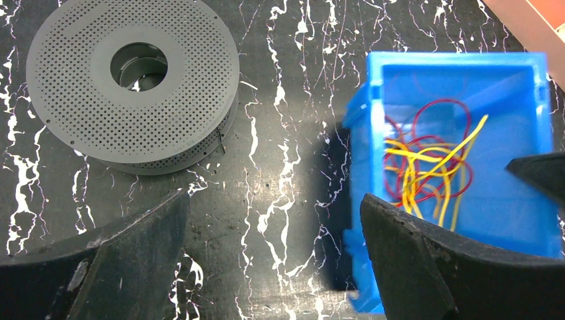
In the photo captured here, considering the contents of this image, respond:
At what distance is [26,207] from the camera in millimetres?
301

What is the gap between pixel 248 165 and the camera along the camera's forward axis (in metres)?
0.34

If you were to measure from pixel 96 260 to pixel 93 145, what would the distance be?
0.734 ft

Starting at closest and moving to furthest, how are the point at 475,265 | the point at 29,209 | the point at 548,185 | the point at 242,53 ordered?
1. the point at 475,265
2. the point at 548,185
3. the point at 29,209
4. the point at 242,53

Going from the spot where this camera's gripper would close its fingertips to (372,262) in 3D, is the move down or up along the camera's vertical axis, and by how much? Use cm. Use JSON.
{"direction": "down", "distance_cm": 2.7}

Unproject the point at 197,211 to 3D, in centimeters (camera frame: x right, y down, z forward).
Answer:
(-9.0, 5.5, 32.5)

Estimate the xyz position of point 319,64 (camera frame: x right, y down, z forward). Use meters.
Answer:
(0.057, -0.133, 0.389)

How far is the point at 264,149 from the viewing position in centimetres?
35.2

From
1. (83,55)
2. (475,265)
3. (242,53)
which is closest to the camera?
(475,265)

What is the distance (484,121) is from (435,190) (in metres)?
0.09

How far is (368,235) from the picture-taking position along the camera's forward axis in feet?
0.45

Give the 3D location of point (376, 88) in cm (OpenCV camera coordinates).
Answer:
(8.3, -6.2, 24.0)

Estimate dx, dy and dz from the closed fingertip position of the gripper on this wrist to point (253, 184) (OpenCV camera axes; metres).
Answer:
(-0.026, 0.008, 0.192)

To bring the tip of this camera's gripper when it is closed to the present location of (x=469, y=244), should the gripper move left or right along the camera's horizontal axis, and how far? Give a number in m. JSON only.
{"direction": "right", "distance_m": 0.058}

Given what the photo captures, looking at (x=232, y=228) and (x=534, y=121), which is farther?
(x=232, y=228)

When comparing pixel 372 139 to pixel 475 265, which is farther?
pixel 372 139

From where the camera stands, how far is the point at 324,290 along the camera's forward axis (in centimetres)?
32.7

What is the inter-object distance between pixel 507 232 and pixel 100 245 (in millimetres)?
327

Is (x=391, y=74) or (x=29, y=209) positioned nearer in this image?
(x=391, y=74)

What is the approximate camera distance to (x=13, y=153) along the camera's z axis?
1.017 feet

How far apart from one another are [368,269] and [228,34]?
0.27 m

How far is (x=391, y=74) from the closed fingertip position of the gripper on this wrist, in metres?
0.18

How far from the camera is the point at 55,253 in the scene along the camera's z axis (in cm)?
7.0

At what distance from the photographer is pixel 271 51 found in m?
0.38

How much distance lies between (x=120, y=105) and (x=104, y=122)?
21mm

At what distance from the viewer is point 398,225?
0.10m

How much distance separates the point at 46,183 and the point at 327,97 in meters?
0.34
